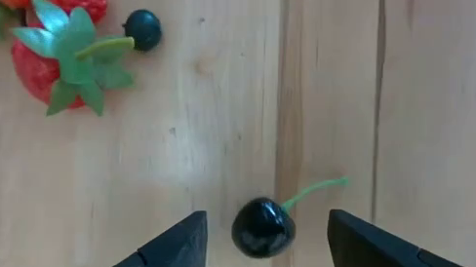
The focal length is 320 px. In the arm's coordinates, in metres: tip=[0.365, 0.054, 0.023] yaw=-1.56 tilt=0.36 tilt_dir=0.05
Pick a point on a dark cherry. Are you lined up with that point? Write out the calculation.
Dark cherry: at (262, 227)
Spot straight below the gripper: (272, 221)
Error right in the picture: about -0.004 m
Error up in the picture: about -0.002 m
Picture right, in the arm's axes = (cos(yaw), sin(yaw)) = (cos(-1.56), sin(-1.56)) = (0.011, -1.000)
Picture up, in the arm's axes = (-sin(yaw), cos(yaw)) = (1.000, 0.011)
Move = error right * picture right + error up * picture up = -0.004 * (0.011, -1.000) + (-0.002) * (1.000, 0.011) = (-0.002, 0.004) m
New position = tip + move = (0.365, 0.054) + (-0.002, 0.004) = (0.363, 0.058) m
Length of the move = sqrt((-0.002)^2 + 0.004^2) = 0.004 m
Lined up (within 0.02 m)? 0.004 < 0.02, so yes
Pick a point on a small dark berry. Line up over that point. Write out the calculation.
Small dark berry: at (142, 28)
Spot straight below the gripper: (272, 221)
Error right in the picture: about -0.051 m
Error up in the picture: about 0.077 m
Picture right, in the arm's axes = (cos(yaw), sin(yaw)) = (cos(-1.56), sin(-1.56)) = (0.011, -1.000)
Picture up, in the arm's axes = (-sin(yaw), cos(yaw)) = (1.000, 0.011)
Move = error right * picture right + error up * picture up = -0.051 * (0.011, -1.000) + 0.077 * (1.000, 0.011) = (0.076, 0.052) m
New position = tip + move = (0.365, 0.054) + (0.076, 0.052) = (0.441, 0.106) m
Length of the move = sqrt(0.076^2 + 0.052^2) = 0.092 m
Lined up to begin with (within 0.02 m)? 0.092 >= 0.02, so no
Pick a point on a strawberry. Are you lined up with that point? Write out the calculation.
Strawberry: at (59, 59)
Spot straight below the gripper: (272, 221)
Error right in the picture: about -0.074 m
Error up in the picture: about 0.059 m
Picture right, in the arm's axes = (cos(yaw), sin(yaw)) = (cos(-1.56), sin(-1.56)) = (0.011, -1.000)
Picture up, in the arm's axes = (-sin(yaw), cos(yaw)) = (1.000, 0.011)
Move = error right * picture right + error up * picture up = -0.074 * (0.011, -1.000) + 0.059 * (1.000, 0.011) = (0.058, 0.075) m
New position = tip + move = (0.365, 0.054) + (0.058, 0.075) = (0.423, 0.129) m
Length of the move = sqrt(0.058^2 + 0.075^2) = 0.095 m
Lined up (within 0.02 m)? 0.095 >= 0.02, so no
